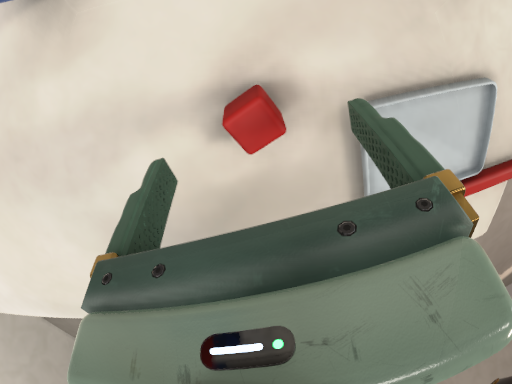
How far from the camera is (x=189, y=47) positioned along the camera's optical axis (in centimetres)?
15.5

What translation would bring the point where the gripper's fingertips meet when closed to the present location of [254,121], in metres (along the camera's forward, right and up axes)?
(0.010, -0.001, 0.015)

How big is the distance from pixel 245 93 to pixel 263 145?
0.038m

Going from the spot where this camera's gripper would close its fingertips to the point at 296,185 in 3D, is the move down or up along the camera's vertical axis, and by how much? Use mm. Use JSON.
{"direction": "down", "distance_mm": 23}

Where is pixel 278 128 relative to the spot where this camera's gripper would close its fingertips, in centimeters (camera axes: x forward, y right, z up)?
(1.3, 1.4, 1.1)

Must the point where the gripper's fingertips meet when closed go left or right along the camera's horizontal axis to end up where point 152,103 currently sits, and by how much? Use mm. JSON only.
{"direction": "left", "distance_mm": 77}

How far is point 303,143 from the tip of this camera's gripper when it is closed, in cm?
7.0

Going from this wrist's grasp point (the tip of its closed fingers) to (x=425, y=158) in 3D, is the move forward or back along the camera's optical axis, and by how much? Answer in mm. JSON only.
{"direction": "back", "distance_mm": 67}

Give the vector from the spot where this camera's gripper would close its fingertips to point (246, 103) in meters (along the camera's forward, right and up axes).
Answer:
(0.005, -0.006, 0.025)

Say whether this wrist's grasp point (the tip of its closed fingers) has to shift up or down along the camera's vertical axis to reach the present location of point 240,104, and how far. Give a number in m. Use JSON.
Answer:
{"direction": "up", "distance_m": 0.026}

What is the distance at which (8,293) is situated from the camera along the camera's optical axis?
0.408 m

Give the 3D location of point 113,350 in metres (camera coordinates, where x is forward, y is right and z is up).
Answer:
(0.050, -0.035, -0.039)

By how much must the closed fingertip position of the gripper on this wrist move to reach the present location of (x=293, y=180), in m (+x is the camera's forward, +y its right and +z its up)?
(0.081, 0.033, -0.019)

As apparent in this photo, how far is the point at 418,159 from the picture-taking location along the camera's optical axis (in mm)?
84

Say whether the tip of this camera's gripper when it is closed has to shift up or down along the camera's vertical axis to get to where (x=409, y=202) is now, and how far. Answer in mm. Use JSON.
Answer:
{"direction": "down", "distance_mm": 31}

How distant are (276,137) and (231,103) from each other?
4.0cm

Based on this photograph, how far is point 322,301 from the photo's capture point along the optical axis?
0.155ft

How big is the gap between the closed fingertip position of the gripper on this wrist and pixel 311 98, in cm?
6.6

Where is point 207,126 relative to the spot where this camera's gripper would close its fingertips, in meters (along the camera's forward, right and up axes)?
(0.044, -0.037, 0.021)

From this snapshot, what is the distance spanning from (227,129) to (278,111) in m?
0.039
